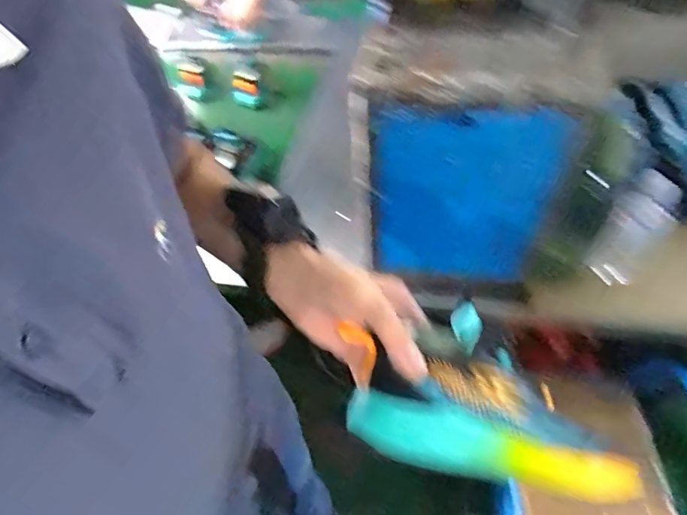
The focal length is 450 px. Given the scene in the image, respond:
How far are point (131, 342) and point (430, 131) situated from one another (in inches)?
19.48

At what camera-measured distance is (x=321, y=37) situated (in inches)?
59.54

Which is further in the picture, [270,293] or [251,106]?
[251,106]

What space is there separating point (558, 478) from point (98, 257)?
313 mm

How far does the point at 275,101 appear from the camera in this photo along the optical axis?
1.389 m

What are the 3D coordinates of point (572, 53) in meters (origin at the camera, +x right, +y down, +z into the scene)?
(0.309, -0.275, 0.603)

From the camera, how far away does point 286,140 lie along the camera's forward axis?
134.6cm

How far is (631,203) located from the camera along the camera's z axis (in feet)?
2.294

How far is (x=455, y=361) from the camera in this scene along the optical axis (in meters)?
0.342

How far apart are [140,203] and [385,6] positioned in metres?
0.618

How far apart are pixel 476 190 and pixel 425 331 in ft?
1.211

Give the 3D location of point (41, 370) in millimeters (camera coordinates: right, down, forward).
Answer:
(-121, 45, 179)

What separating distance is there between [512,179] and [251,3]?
1.421 meters

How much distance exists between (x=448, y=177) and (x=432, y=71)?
16.2cm

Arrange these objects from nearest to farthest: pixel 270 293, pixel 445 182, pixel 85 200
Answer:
pixel 85 200 < pixel 270 293 < pixel 445 182

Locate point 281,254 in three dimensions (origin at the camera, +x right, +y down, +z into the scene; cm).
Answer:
(-5.1, -0.2, 37.0)

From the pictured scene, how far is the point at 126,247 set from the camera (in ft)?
0.767

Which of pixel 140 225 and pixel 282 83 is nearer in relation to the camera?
pixel 140 225

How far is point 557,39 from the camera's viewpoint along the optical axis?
600mm

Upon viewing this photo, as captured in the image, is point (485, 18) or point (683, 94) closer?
point (485, 18)

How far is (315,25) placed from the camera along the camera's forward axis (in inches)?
60.02

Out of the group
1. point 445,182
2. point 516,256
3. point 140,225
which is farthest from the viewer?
point 516,256

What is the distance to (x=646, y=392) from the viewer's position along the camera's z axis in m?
0.854
